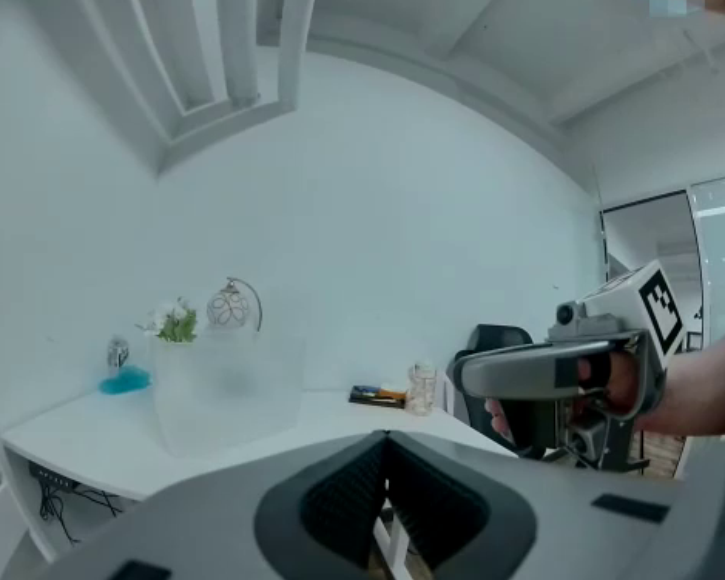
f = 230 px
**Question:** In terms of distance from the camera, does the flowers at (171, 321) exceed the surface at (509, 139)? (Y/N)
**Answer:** N.

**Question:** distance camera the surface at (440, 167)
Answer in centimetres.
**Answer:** 113.1

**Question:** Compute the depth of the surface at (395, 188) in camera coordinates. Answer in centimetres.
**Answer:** 104.7

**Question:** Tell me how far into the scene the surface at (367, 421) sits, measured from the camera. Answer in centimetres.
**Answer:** 62.3

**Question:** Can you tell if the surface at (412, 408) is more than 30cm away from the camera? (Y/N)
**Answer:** Y.

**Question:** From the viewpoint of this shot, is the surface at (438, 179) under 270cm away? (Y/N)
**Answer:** Y.

